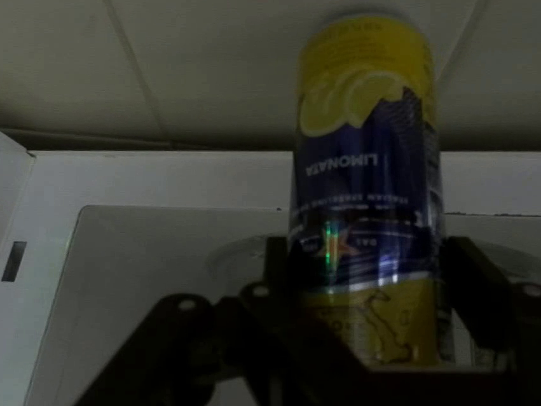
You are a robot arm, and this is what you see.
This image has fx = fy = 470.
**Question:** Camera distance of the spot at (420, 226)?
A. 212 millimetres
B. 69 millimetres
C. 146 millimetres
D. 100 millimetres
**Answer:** C.

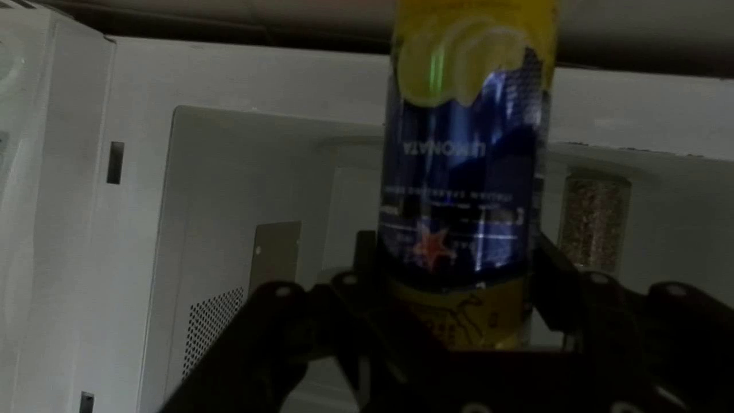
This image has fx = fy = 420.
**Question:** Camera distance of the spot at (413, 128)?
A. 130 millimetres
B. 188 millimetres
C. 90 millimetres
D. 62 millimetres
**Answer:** A.

